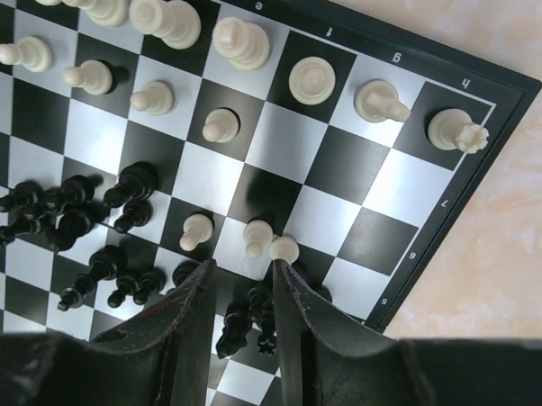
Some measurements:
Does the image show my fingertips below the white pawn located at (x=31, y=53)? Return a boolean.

True.

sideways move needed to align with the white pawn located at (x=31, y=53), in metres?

About 0.100 m to the left, I think.

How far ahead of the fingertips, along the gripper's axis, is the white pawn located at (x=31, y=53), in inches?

3.3 in ahead.

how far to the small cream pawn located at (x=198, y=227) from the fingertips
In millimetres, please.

About 49 mm from the small cream pawn located at (x=198, y=227).

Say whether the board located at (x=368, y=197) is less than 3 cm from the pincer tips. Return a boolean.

false

